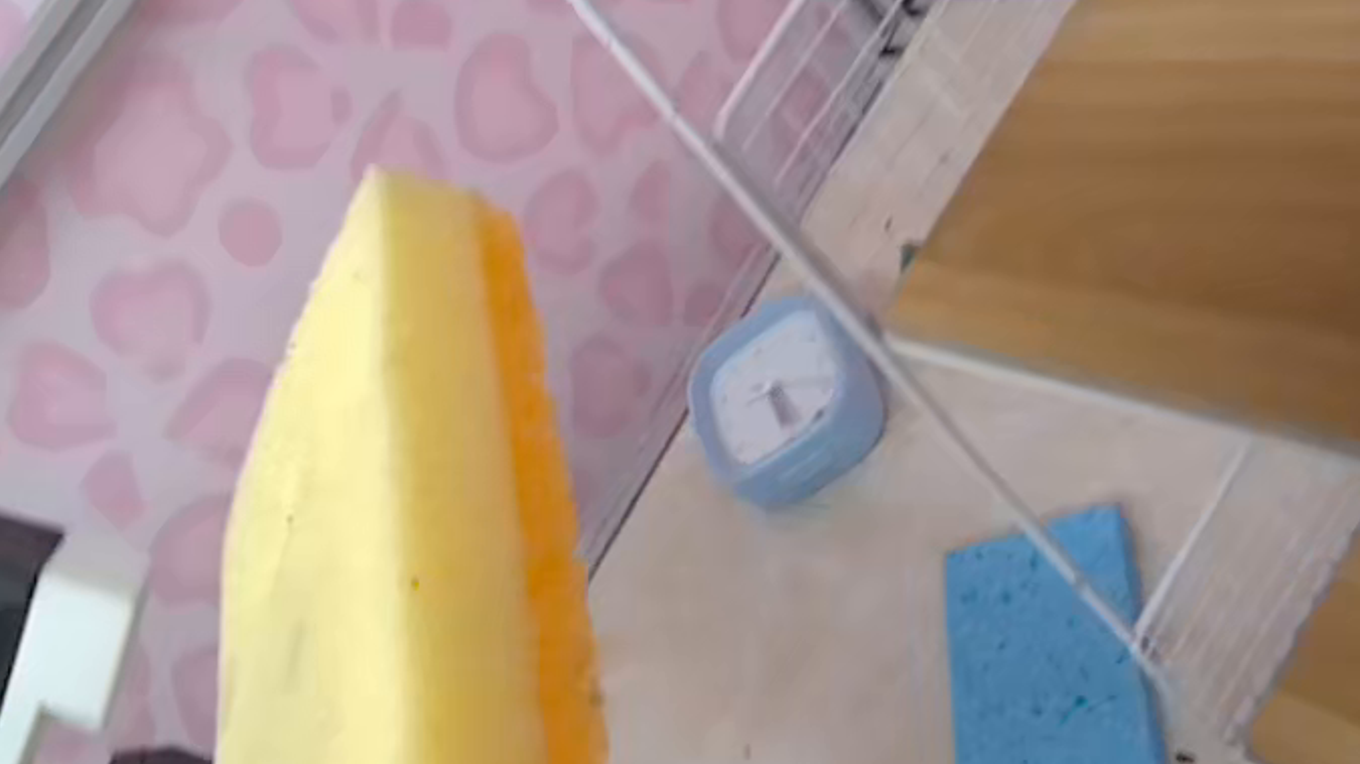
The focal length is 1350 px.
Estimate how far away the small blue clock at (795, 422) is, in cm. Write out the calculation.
Actual size ≈ 10.0 cm
Opposite edges: (729, 329), (836, 479)
Size in pixels = sqrt((836 - 729)^2 + (479 - 329)^2) = 184 px
Depth = focal length * actual size / size in pixels = 1350 * 10.0 / 184 = 73.4 cm
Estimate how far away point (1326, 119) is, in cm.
28.3
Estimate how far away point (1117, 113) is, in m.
0.33
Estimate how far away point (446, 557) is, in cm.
11.7
